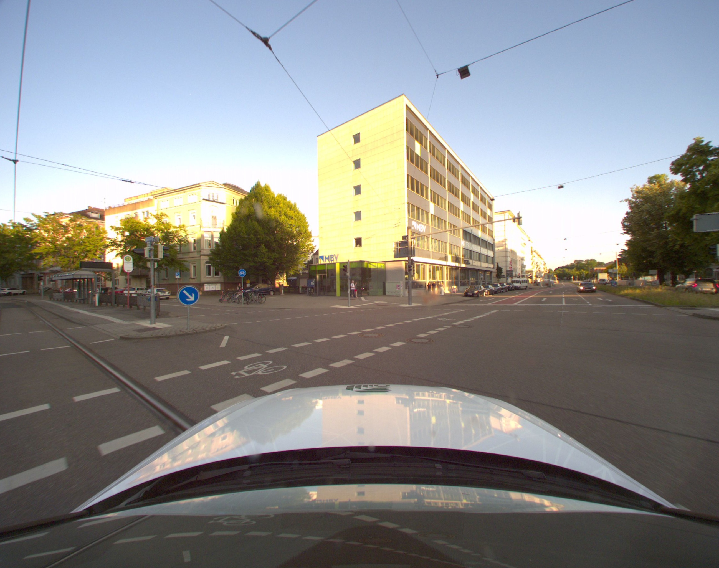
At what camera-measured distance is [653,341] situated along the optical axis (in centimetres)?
666

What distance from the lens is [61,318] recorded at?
48.7 feet

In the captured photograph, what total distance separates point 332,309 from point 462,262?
3494 cm

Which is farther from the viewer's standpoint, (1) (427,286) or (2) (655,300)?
(1) (427,286)

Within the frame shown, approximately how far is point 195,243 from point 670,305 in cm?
4918

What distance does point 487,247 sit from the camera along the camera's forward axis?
206 ft

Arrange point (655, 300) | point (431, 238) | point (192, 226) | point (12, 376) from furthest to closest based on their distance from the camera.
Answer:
point (192, 226), point (431, 238), point (655, 300), point (12, 376)

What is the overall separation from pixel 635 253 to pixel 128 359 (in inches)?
3036

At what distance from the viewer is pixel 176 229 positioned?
4135cm

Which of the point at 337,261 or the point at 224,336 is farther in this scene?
the point at 337,261

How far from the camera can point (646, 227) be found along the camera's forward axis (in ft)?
150

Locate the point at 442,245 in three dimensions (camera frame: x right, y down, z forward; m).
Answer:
(11.42, -5.33, 39.59)

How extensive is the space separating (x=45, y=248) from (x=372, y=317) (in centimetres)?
5783

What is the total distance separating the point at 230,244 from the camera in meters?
32.3

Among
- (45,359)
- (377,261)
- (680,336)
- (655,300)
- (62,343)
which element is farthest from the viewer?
(377,261)

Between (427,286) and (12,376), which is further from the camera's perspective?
(427,286)

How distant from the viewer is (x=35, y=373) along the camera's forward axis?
198 inches

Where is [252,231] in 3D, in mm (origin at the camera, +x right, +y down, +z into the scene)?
(-13556, -6117, 32547)

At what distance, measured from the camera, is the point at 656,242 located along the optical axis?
45.1 metres

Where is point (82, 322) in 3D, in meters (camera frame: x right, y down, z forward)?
(-12.54, 1.77, 11.96)

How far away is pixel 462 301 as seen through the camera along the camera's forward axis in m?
25.9

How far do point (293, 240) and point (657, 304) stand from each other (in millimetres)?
34483

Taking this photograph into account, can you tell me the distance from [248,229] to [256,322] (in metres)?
24.3
